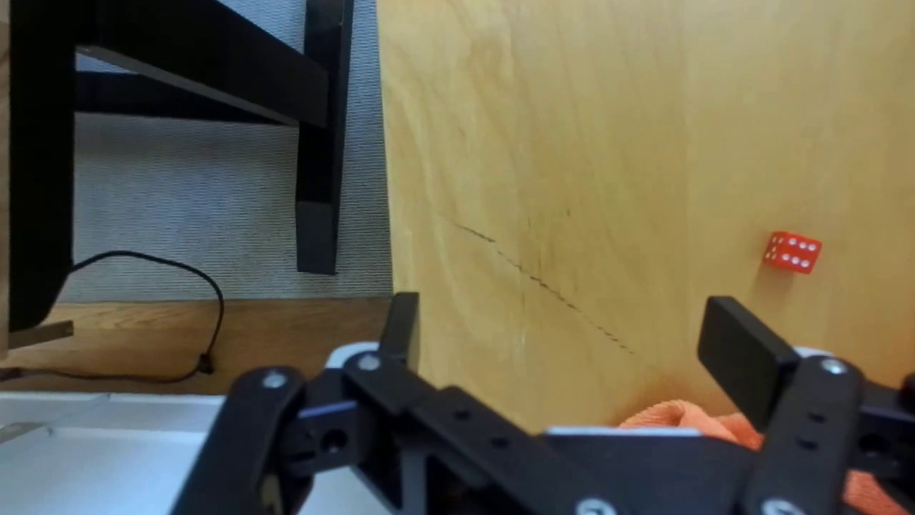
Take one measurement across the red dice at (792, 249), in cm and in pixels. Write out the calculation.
Actual size ≈ 1.7 cm
Edge pixels: (786, 270), (798, 233)
Apparent size = √((798 - 786)² + (270 - 233)²) = 39 px
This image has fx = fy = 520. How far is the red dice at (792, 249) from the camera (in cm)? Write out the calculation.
Depth = focal length × actual size / apparent size = 520 × 1.7 / 39 = 22.7 cm
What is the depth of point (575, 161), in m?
0.25
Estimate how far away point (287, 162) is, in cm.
108.6
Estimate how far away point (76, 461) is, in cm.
86.6
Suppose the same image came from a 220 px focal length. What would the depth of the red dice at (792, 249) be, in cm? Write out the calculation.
Depth = focal length × actual size / apparent size = 220 × 1.7 / 39 = 9.6 cm
